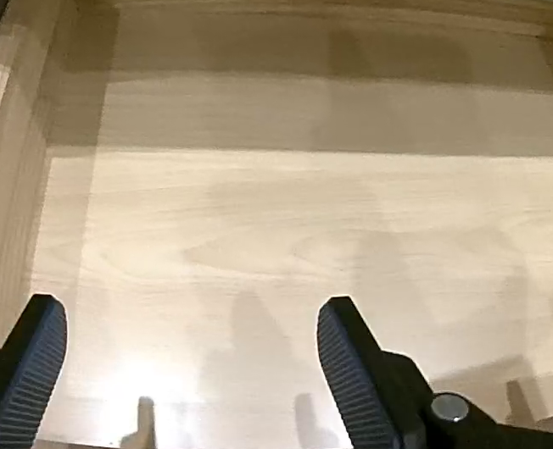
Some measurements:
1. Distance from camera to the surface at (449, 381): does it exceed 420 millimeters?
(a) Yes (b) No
(b) No
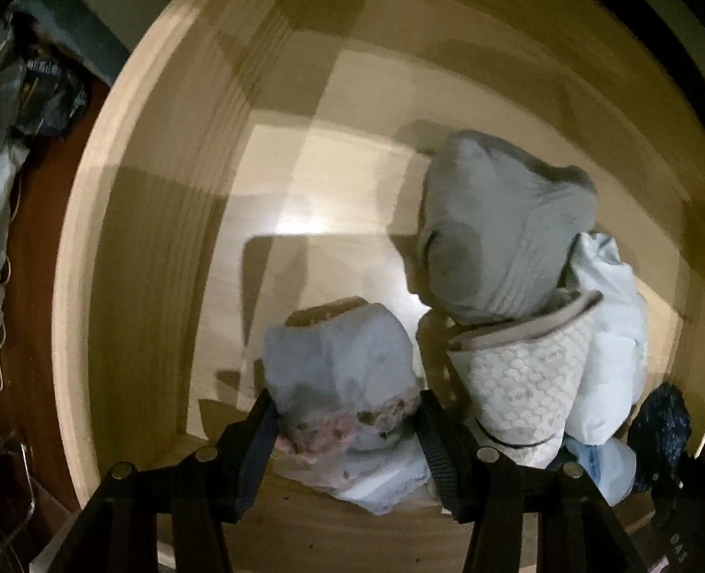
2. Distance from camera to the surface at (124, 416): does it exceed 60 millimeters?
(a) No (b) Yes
(b) Yes
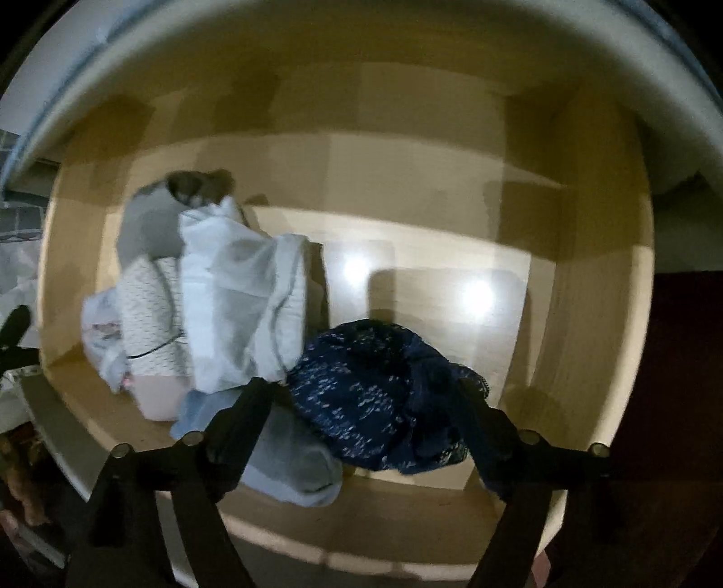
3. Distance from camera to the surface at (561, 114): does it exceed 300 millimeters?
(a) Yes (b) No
(b) No
